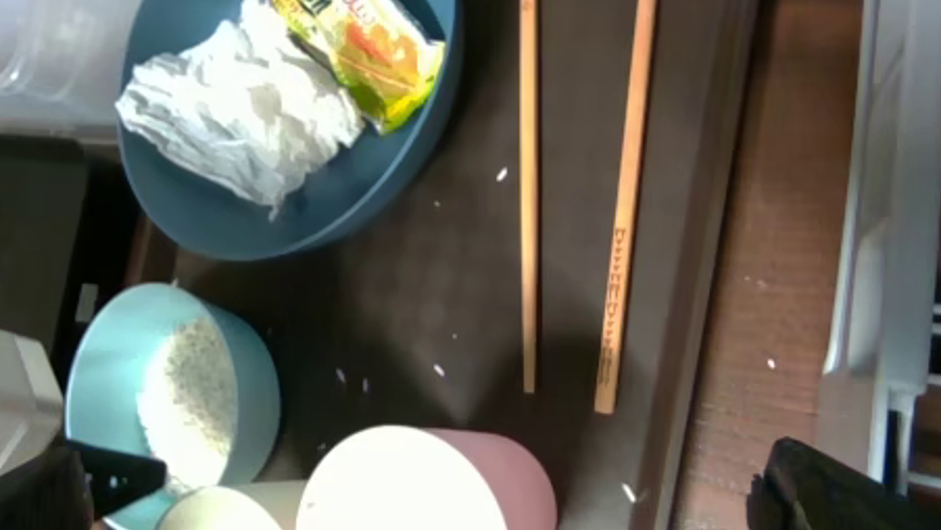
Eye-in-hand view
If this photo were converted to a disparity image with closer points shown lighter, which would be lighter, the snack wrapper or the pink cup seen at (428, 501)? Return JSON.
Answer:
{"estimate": "the pink cup"}
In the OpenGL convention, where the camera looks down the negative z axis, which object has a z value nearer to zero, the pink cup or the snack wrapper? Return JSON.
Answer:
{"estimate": "the pink cup"}
